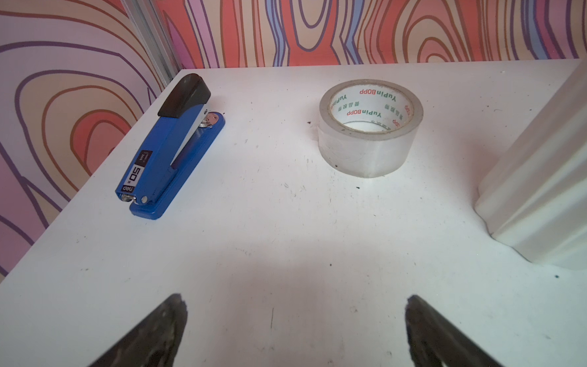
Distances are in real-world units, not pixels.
Compute the norm of the vector from the spot at pixel (215, 363) to the spot at pixel (229, 286).
Answer:
about 44 millimeters
I want to know how far the spot at pixel (38, 96) is from the camera.
Answer:
about 239 millimeters
The spot at pixel (172, 265) or the spot at pixel (215, 363): which one is farther away from the camera?
Answer:
the spot at pixel (172, 265)
How far off is the spot at pixel (199, 17) from whoever took this picture?
Answer:
about 372 millimeters
The spot at pixel (38, 96) to the spot at pixel (172, 265), how far?
Answer:
about 241 millimeters
